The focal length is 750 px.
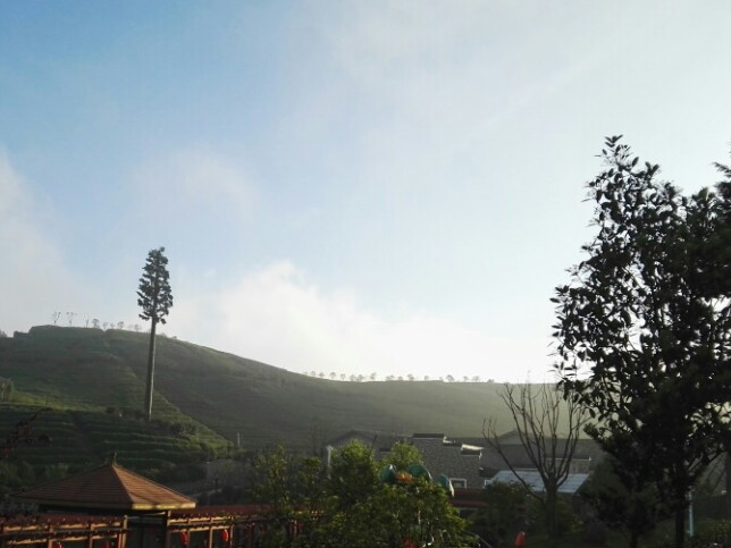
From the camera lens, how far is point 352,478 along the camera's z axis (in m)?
26.3

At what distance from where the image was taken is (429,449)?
5270cm

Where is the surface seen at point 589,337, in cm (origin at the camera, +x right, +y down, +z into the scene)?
(226, 66, 793)

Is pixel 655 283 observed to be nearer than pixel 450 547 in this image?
Yes

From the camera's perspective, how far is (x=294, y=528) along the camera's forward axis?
1755 centimetres

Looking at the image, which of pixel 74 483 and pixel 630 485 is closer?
pixel 630 485

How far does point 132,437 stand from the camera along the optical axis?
56019mm

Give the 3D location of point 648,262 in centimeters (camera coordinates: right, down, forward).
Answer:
(279, -10, 786)

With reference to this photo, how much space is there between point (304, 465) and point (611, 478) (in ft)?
57.7

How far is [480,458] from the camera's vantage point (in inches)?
2047

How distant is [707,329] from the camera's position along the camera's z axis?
7723 mm

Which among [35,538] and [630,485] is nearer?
[630,485]

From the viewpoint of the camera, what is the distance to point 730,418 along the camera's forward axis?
7910 millimetres

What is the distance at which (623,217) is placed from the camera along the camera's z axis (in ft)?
27.0

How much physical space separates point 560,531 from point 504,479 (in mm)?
14317

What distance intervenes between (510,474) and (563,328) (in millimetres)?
39382

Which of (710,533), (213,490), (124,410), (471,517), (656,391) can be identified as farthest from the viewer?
(124,410)

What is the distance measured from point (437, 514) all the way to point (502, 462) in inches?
1471

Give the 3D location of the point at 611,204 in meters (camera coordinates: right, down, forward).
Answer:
(2.55, -0.71, 8.28)

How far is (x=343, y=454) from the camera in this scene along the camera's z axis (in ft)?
91.5

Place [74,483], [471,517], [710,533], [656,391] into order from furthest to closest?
[471,517] → [74,483] → [710,533] → [656,391]

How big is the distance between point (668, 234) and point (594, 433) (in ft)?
7.00

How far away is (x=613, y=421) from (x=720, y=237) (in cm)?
204
